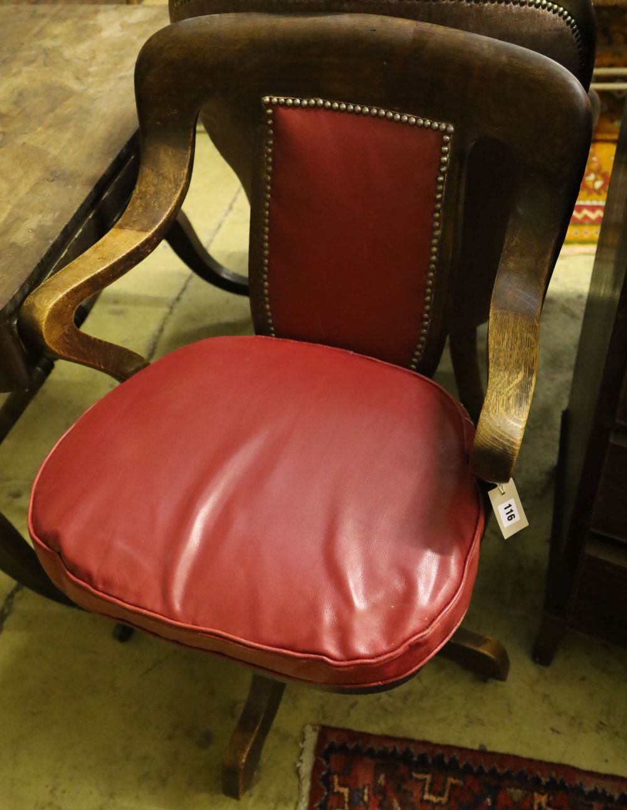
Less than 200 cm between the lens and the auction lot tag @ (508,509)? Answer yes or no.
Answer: yes
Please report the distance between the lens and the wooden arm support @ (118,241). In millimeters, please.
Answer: 1347 mm
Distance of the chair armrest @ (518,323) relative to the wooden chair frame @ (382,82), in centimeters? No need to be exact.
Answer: 30 cm
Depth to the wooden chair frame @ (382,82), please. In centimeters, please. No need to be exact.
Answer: 126 cm
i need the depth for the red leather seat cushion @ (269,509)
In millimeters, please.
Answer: 1206 mm
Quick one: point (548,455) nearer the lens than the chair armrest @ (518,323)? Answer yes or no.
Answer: no
